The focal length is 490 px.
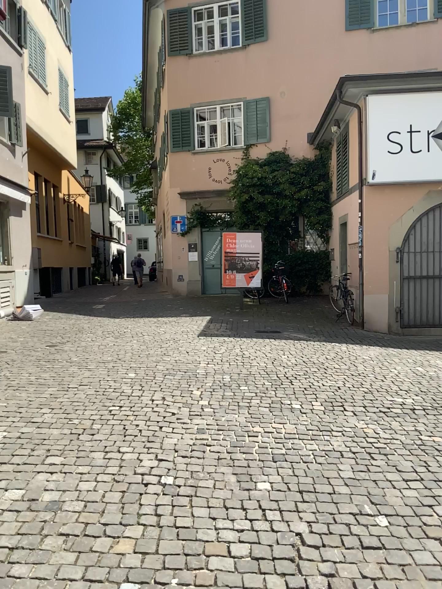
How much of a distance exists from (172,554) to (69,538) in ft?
1.77

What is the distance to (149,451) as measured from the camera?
3.52 meters

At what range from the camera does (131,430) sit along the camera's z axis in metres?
3.91

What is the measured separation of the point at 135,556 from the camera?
7.60 ft

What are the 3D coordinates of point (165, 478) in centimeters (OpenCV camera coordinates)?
(-36, 118, 311)

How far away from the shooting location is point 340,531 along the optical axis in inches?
103

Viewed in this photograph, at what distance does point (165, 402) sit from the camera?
4.64 metres

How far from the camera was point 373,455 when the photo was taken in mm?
3580

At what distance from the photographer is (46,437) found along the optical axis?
3.73 m

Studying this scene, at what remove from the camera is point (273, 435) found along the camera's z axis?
156 inches

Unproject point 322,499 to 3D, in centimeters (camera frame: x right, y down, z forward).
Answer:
(60, 123, 293)

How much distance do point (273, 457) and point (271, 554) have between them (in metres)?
1.13

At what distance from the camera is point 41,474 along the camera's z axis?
3137mm

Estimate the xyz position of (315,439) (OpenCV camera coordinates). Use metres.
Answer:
(0.74, 1.16, 3.89)
